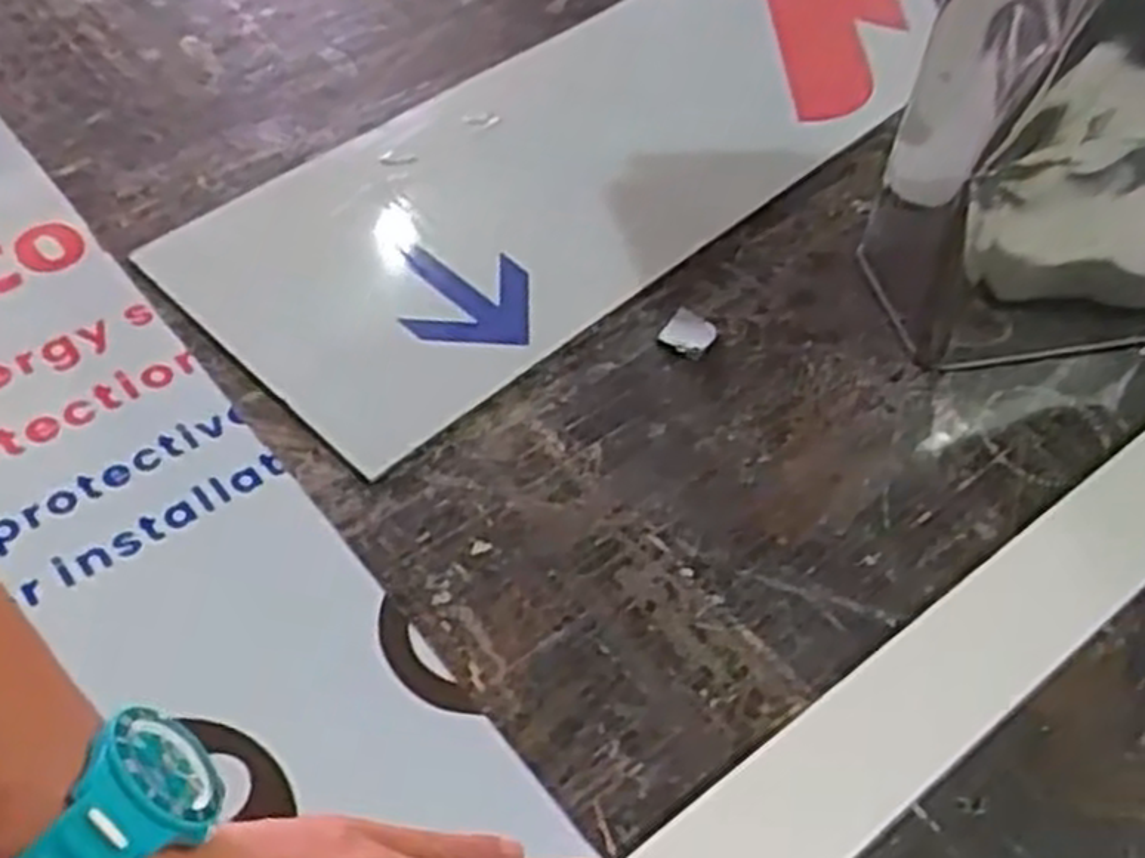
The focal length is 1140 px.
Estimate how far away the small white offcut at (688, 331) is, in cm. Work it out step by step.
Edges: (667, 322), (709, 346)
True size ≈ 2.7 cm
Apparent size = √((709 - 667)² + (346 - 322)²) = 48 px
Distance from the camera = focal length · true size / apparent size = 1140 · 2.7 / 48 = 64.1 cm
